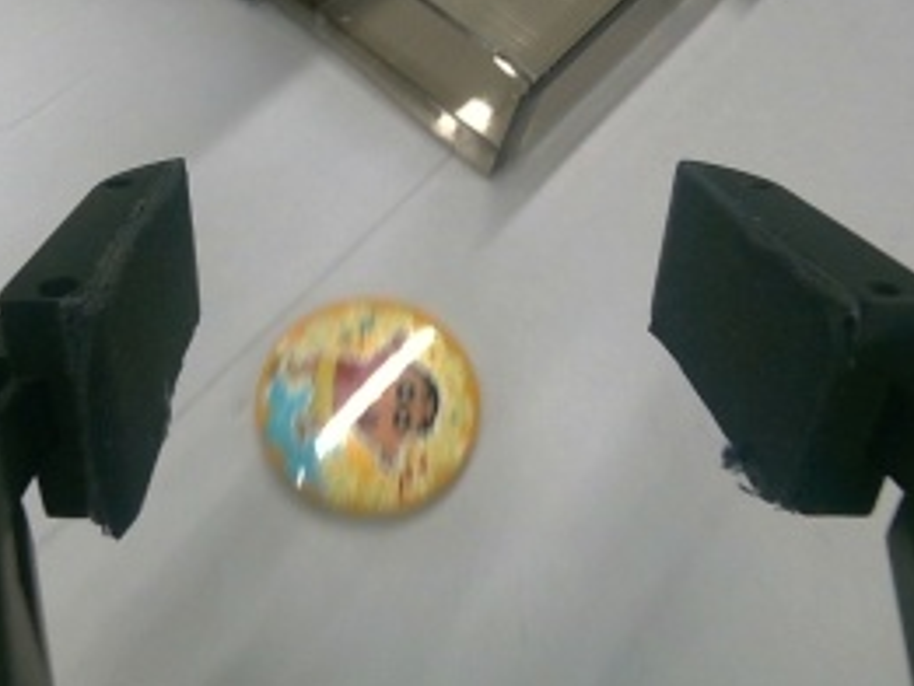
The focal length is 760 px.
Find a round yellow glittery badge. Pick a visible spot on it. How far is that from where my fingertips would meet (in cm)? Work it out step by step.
Where the fingertips would meet: at (415, 254), depth ≈ 10.8 cm
Round yellow glittery badge: at (369, 393), depth ≈ 14.9 cm
Ahead = object depth - fingertip depth = 14.9 - 10.8 = 4.1 cm
Right of the fingertips ≈ -0.7 cm
Down from the fingertips ≈ 2.5 cm
Straight-line distance = sqrt(ahead^2 + right^2 + down^2) = sqrt(4.1^2 + (-0.7)^2 + 2.5^2) = 4.9 cm
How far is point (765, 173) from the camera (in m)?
0.185
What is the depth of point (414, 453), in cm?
14.4
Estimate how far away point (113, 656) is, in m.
0.133
